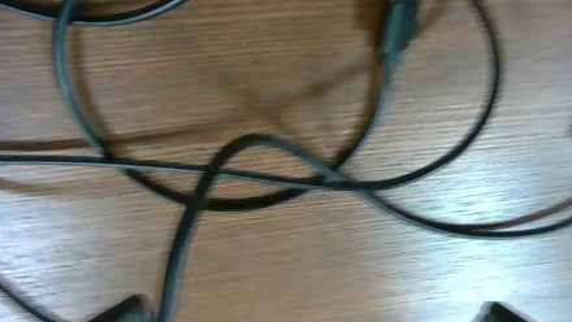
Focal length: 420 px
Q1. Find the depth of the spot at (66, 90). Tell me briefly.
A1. The estimated depth of the spot at (66, 90) from the camera is 5.9 inches.

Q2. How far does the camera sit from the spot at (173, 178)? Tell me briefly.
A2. The spot at (173, 178) is at a depth of 6.7 inches.

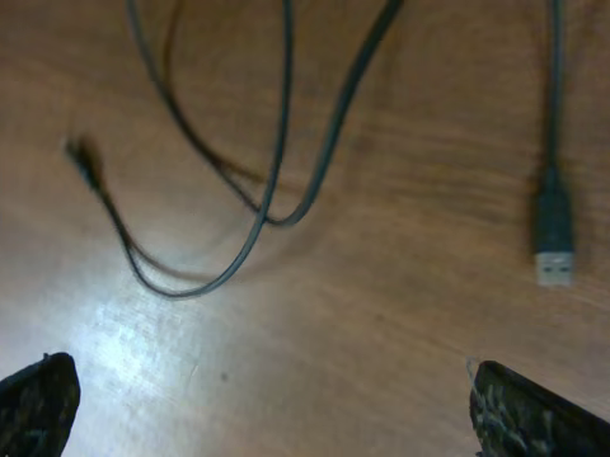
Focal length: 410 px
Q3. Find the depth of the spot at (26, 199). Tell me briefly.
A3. The estimated depth of the spot at (26, 199) from the camera is 11.8 inches.

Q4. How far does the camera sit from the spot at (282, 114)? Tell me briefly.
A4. The spot at (282, 114) is at a depth of 8.7 inches.

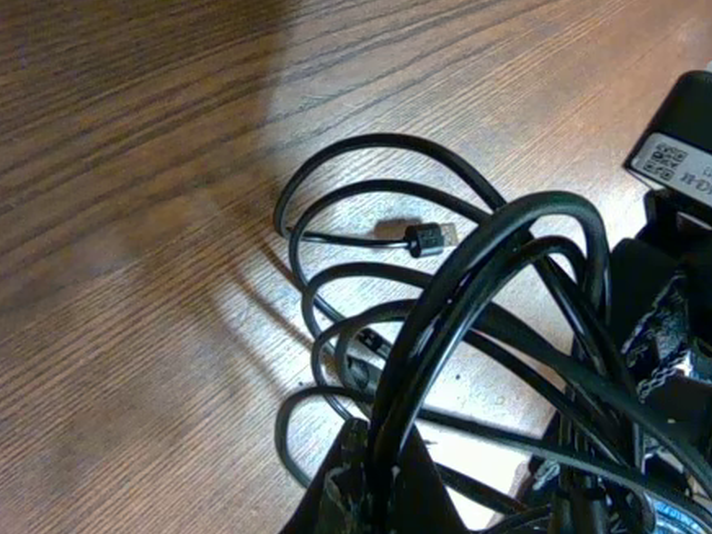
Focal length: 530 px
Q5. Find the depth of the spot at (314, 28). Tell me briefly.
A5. The estimated depth of the spot at (314, 28) from the camera is 7.4 inches.

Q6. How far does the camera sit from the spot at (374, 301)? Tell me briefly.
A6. The spot at (374, 301) is at a depth of 9.4 inches.

